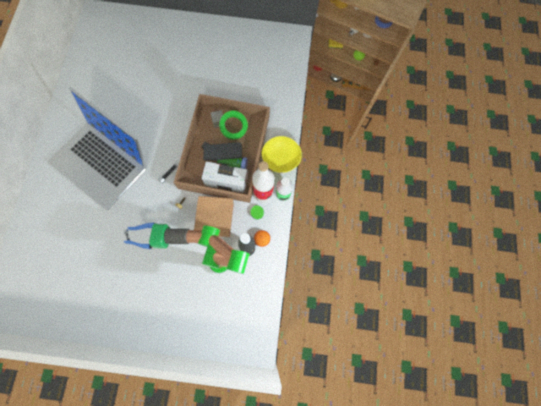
Q1. When you look at this photo, can you tell me which of the two, the surface at (265, 110) or the surface at (247, 240), is positioned farther away from the camera that took it?
A1. The surface at (265, 110)

Q2. Which object lies further away from the lens, the surface at (212, 371) or the surface at (199, 160)?
A2. The surface at (199, 160)

Q3. How far is the bottle located at (284, 189) from where the picture was taken? Roughly is fine.
A3. 129 centimetres

Q4. Which is nearer to the camera, would you say: the surface at (434, 218) or the surface at (196, 250)?
A4. The surface at (196, 250)

Q5. How far does the camera sit from the laptop located at (100, 156)? Roughly is fine.
A5. 144 centimetres

Q6. The bottle located at (284, 189) and the laptop located at (100, 156): distance? Roughly is fine.
A6. 77 centimetres

